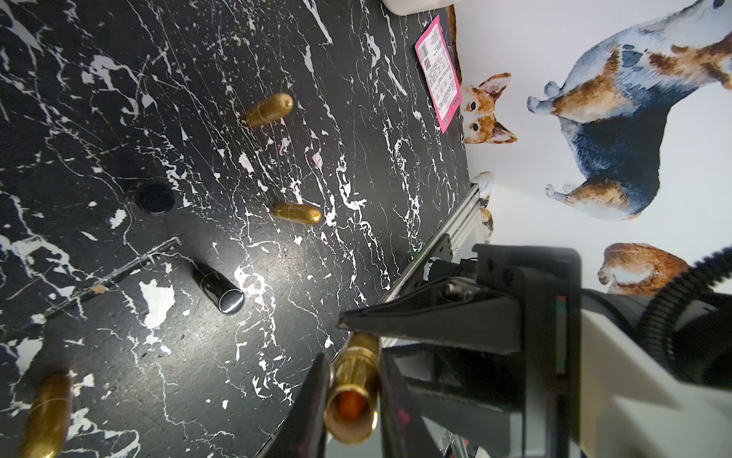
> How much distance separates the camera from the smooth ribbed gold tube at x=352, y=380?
roughly 85mm
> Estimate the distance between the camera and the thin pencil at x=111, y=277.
roughly 203mm
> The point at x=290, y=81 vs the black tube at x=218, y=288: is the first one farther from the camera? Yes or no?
yes
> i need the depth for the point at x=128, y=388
roughly 217mm
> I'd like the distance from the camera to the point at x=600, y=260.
roughly 593mm
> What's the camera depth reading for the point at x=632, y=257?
roughly 548mm
